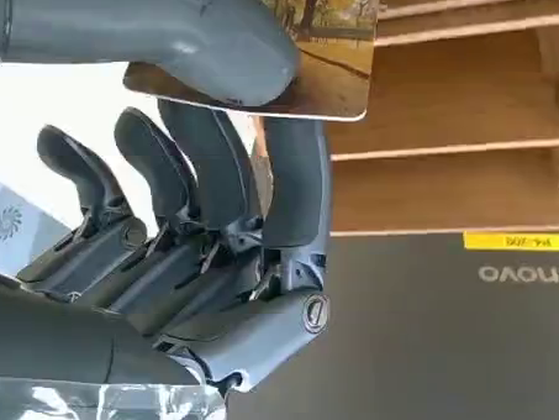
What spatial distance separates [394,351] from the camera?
10.70 inches

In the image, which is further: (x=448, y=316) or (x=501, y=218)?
(x=448, y=316)

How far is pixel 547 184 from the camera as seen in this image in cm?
18.5

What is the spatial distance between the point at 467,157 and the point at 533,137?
3.0 cm

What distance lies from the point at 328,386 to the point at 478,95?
157 mm

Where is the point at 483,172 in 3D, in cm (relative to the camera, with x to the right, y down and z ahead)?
(7.3, -1.4, 19.1)

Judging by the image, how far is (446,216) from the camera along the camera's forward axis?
18.7 cm

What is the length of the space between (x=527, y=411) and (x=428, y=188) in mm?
127

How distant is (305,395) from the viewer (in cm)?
26.1

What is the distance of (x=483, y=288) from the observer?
28.9 cm

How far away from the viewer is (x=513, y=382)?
254 millimetres

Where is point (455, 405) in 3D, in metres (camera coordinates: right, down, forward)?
(0.082, 0.091, 0.250)

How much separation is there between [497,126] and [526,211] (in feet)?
0.109

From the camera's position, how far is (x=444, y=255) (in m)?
0.307

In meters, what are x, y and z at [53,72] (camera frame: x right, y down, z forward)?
(-0.154, -0.094, 0.361)

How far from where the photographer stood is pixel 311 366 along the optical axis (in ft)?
0.890

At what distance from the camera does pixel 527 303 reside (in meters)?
0.281

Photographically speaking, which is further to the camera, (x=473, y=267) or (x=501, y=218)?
(x=473, y=267)

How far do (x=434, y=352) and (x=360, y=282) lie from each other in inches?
2.18
